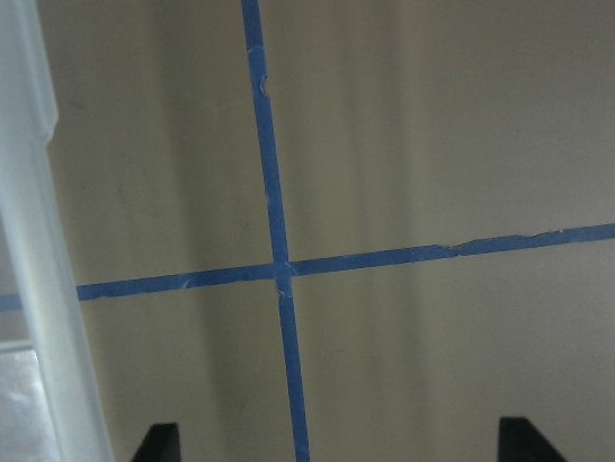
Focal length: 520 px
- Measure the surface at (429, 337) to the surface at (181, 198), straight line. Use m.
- Roughly 0.187 metres.
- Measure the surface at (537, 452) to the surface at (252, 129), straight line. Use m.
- Roughly 0.242 metres.
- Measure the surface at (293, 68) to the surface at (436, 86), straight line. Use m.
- Roughly 0.088 metres.
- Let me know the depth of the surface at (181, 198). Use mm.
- Roughly 321 millimetres.
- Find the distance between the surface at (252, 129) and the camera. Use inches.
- Roughly 12.5 inches.
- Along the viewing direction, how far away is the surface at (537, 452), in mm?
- Roughly 123 millimetres.
